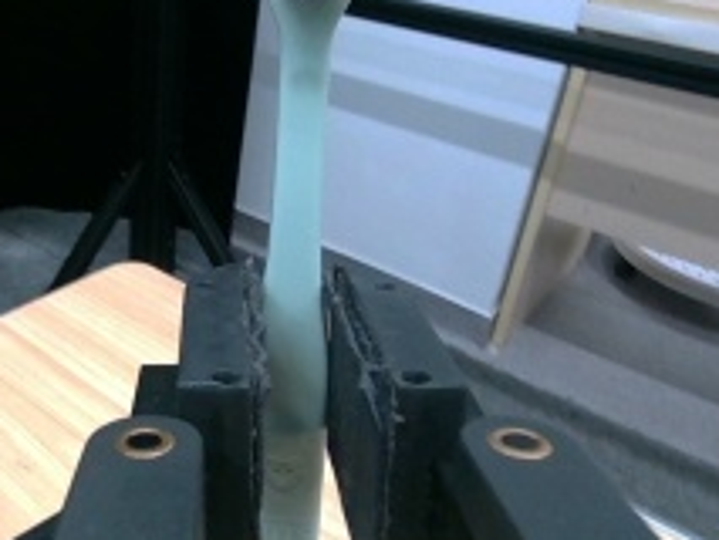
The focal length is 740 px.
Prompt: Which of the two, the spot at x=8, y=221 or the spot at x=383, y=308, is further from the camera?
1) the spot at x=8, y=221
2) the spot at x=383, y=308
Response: 1)

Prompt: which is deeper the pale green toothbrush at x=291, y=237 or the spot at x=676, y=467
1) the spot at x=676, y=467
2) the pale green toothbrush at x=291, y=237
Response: 1)

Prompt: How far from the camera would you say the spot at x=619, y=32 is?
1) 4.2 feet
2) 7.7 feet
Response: 1)

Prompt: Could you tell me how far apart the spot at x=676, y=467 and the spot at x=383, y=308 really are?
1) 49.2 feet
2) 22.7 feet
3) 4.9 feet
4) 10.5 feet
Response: 3)

